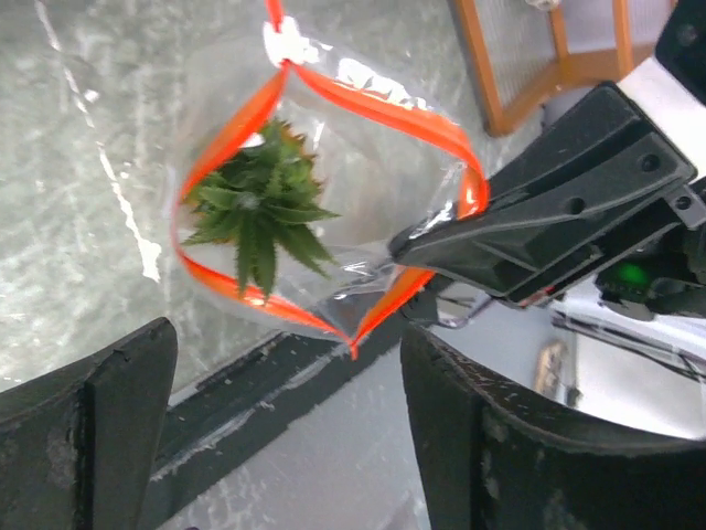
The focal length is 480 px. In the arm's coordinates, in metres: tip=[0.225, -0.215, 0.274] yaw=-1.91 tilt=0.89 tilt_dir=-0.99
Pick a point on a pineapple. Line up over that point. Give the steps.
Pineapple: pixel (254, 198)
Spot straight below the gripper: (88, 225)
Offset right in the picture ≈ 0.028 m
Offset up in the picture ≈ 0.033 m
Picture right, in the arm's axes = (cos(yaw), sin(yaw)) = (cos(-1.91), sin(-1.91)) = (-0.333, -0.943)
Picture up, in the arm's axes = (-sin(yaw), cos(yaw)) = (0.943, -0.333)
Move = offset right · picture right + offset up · picture up = 0.028 · (-0.333, -0.943) + 0.033 · (0.943, -0.333) = (0.022, -0.037) m
Target = tip + move = (0.225, -0.215) + (0.022, -0.037) = (0.247, -0.252) m
Length of the move = √(0.022² + (-0.037)²) = 0.043 m
Lined up already (within 0.02 m)? 0.043 ≥ 0.02, so no
